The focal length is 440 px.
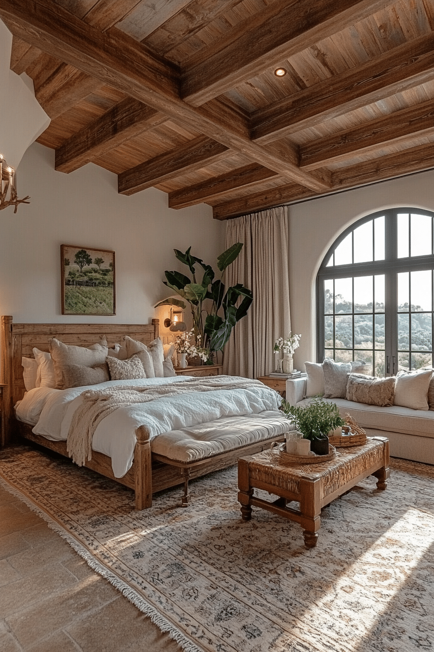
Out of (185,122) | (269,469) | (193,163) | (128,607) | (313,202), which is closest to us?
(128,607)

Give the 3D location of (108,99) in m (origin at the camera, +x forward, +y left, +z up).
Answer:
(4.08, 1.01, 2.10)

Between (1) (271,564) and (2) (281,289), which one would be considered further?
(2) (281,289)

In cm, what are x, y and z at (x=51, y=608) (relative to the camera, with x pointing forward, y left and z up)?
(199, 75, -128)

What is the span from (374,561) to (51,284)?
4334mm

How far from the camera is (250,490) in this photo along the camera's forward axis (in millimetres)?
2822

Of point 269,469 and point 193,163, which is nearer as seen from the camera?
point 269,469

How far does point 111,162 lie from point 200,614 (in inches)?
197

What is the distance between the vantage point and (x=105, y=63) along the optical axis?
2.85 metres

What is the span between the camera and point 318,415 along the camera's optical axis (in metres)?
2.84

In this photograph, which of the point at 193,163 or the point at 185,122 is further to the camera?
the point at 193,163

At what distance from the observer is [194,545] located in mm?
2537

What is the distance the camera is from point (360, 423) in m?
4.38

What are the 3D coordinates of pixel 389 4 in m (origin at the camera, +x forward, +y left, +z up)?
(2.38, -0.94, 1.74)

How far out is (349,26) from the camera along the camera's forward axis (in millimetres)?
2684

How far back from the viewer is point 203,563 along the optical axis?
2.34 metres

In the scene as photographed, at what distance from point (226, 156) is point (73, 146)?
169 centimetres

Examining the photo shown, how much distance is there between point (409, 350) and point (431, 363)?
28 cm

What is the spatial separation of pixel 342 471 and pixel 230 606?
1.08m

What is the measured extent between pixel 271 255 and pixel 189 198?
1.41 meters

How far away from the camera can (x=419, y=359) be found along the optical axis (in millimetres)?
5105

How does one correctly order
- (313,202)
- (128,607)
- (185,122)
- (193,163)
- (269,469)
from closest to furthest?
(128,607), (269,469), (185,122), (193,163), (313,202)

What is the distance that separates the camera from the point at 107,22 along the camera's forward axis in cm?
277
